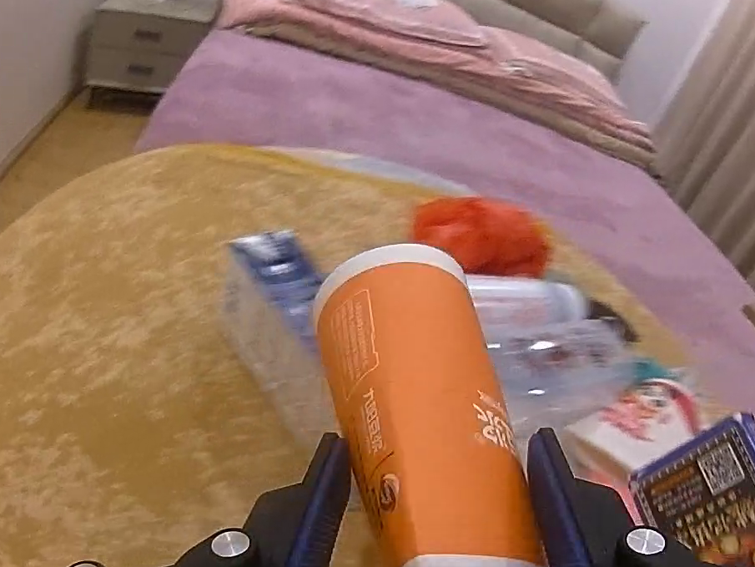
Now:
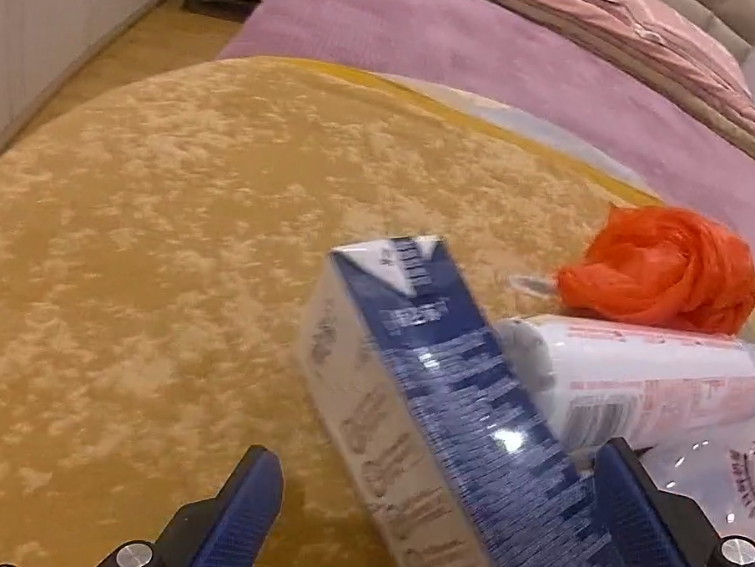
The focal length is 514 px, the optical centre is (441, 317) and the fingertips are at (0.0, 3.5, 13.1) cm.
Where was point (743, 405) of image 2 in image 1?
[537, 318]
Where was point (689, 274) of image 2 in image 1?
[473, 238]
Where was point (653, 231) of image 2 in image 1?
[451, 215]
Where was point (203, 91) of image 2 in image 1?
[141, 173]
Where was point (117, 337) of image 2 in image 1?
[111, 319]
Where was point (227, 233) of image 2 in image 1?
[171, 258]
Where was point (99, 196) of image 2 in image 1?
[88, 243]
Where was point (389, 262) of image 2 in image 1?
[263, 244]
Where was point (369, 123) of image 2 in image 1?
[255, 182]
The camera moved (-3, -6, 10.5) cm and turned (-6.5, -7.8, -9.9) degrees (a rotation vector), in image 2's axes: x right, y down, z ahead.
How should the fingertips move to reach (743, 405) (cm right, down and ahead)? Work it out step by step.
Same point in image 1: (537, 318)
Lens distortion: too large to triangulate
Estimated depth ≈ 19.5 cm
Right of the camera ≈ 13.3 cm
Down from the camera ≈ 3.8 cm
Offset = (right, down, depth) − fingertips = (13.3, 3.8, 19.5) − (0.0, 3.5, 13.1) = (13.3, 0.3, 6.4) cm
Would closing now pinch that exact spot? no
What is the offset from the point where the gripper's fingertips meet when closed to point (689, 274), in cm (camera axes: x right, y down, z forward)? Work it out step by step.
Same point in image 1: (473, 238)
Lens distortion: too large to triangulate
Estimated depth ≈ 20.2 cm
Right of the camera ≈ 10.7 cm
Down from the camera ≈ -1.9 cm
Offset = (right, down, depth) − fingertips = (10.7, -1.9, 20.2) − (0.0, 3.5, 13.1) = (10.7, -5.4, 7.1) cm
Would closing now pinch that exact spot? no
